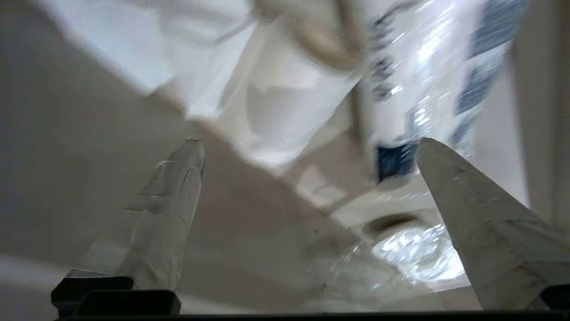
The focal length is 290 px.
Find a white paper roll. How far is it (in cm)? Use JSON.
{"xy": [301, 77], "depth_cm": 17.6}
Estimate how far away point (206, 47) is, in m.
0.180
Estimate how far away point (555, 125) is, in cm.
29.0
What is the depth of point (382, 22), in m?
0.163
